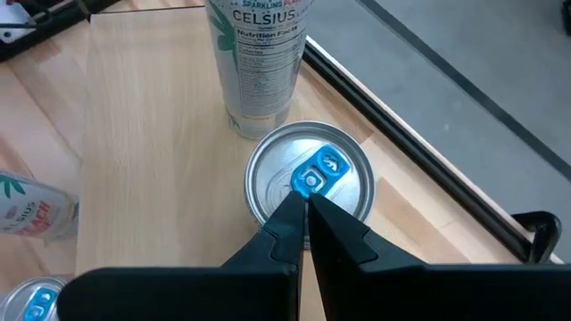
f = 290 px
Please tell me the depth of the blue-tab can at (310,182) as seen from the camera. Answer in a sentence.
The depth of the blue-tab can at (310,182) is 12 cm.
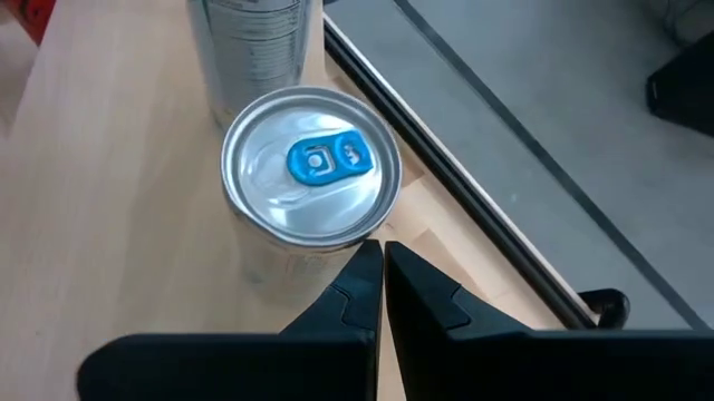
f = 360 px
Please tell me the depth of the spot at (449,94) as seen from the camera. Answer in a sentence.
The depth of the spot at (449,94) is 164 cm.
